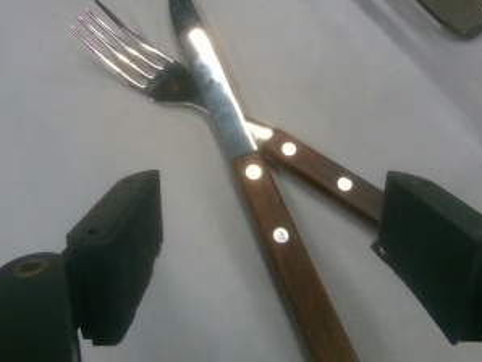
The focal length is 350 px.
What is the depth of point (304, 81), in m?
0.17
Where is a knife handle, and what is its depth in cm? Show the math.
Location: (325, 338)
Edge pixels: (274, 269), (308, 253)
Apparent span = sqrt((308 - 274)**2 + (269 - 253)**2) = 38 px
Actual span ~ 1.4 cm
Distance from the camera = focal length * actual span / apparent span = 350 * 1.4 / 38 = 12.9 cm
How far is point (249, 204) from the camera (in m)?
0.14
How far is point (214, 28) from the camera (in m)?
0.18
